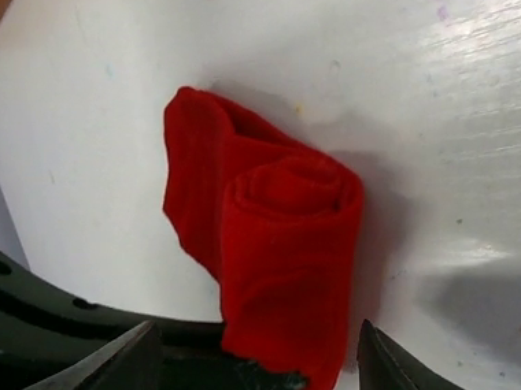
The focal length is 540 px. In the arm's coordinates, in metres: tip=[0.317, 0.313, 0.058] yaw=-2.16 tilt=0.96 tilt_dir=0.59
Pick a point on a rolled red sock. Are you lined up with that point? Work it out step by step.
Rolled red sock: pixel (273, 240)
Where the gripper would land if lowered vertically: (329, 305)
Gap right in the image ≈ -0.010 m
Gap up in the image ≈ 0.022 m
Image right, in the arm's axes = (cos(yaw), sin(yaw)) = (cos(-2.16), sin(-2.16)) = (-0.556, -0.831)
Image up, in the arm's axes = (-sin(yaw), cos(yaw)) = (0.831, -0.556)
Move = gap right × image right + gap up × image up = -0.010 × (-0.556, -0.831) + 0.022 × (0.831, -0.556) = (0.024, -0.004) m
New position = tip + move = (0.317, 0.313) + (0.024, -0.004) = (0.341, 0.309) m
Length of the move = √(0.024² + (-0.004)²) = 0.024 m
Lined up (within 0.02 m)? 0.024 ≥ 0.02, so no
